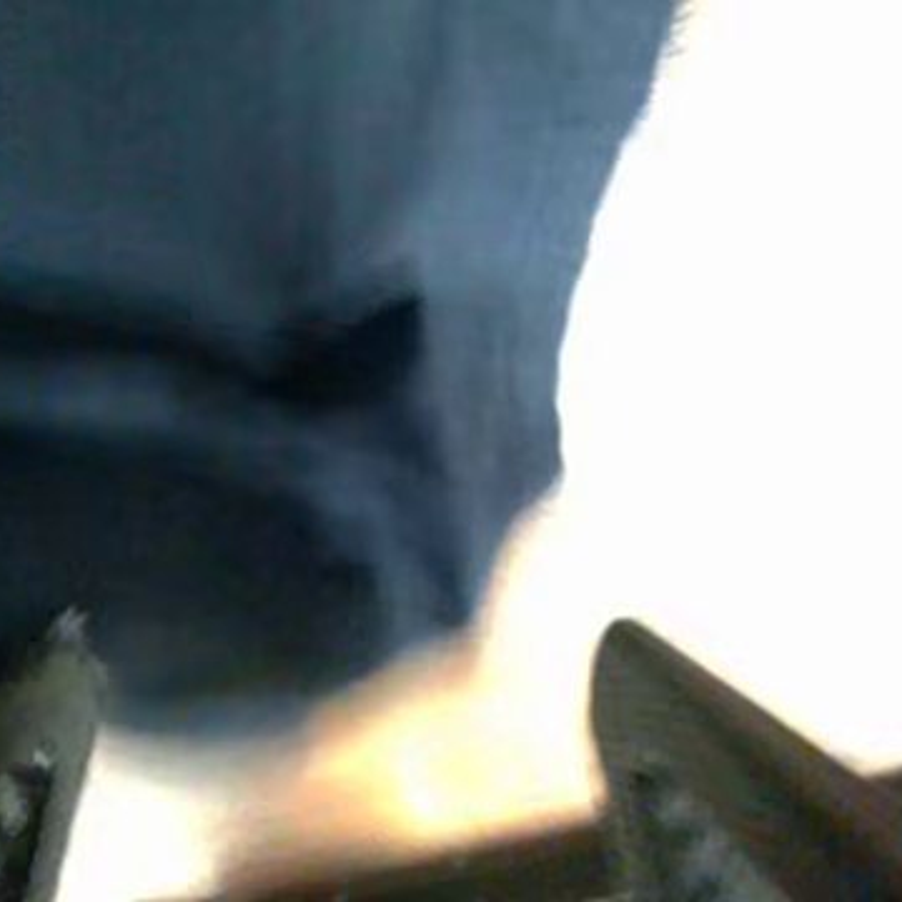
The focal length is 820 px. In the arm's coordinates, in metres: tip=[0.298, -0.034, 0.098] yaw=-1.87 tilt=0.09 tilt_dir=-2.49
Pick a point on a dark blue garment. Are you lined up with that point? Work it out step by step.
Dark blue garment: at (244, 442)
Going straight down, the gripper lands at: (309, 374)
Gap right in the picture ~ -0.016 m
Gap up in the picture ~ -0.017 m
Picture right, in the arm's axes = (cos(yaw), sin(yaw)) = (cos(-1.87), sin(-1.87)) = (-0.295, -0.956)
Picture up, in the arm's axes = (-sin(yaw), cos(yaw)) = (0.956, -0.295)
Move = gap right * picture right + gap up * picture up = -0.016 * (-0.295, -0.956) + (-0.017) * (0.956, -0.295) = (-0.012, 0.020) m
New position = tip + move = (0.298, -0.034) + (-0.012, 0.020) = (0.286, -0.014) m
Distance to move = sqrt((-0.012)**2 + 0.020**2) = 0.023 m
Lined up (within 0.02 m)? 0.023 >= 0.02, so no
